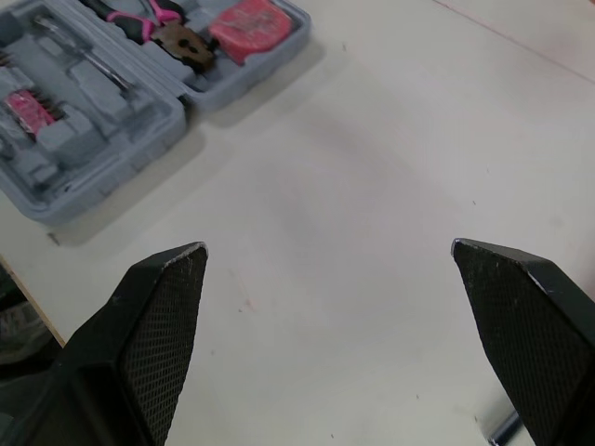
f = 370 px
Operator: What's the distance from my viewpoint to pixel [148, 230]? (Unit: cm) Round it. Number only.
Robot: 23
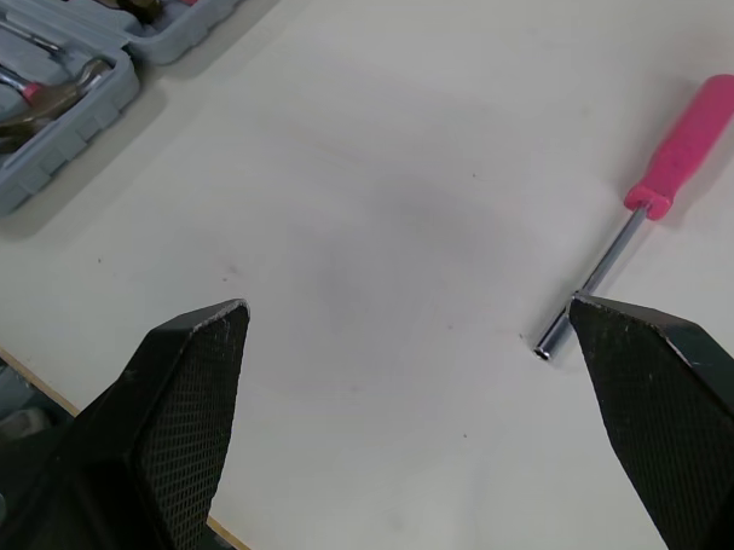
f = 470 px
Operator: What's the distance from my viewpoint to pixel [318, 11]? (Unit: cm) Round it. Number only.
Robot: 30
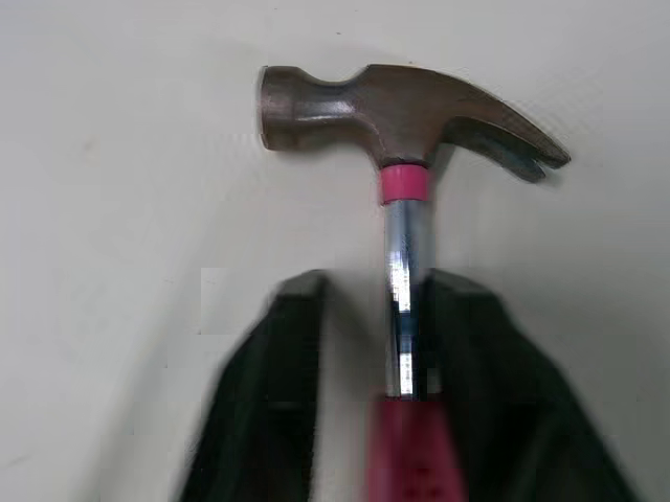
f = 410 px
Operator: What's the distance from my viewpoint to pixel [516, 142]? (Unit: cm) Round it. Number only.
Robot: 10
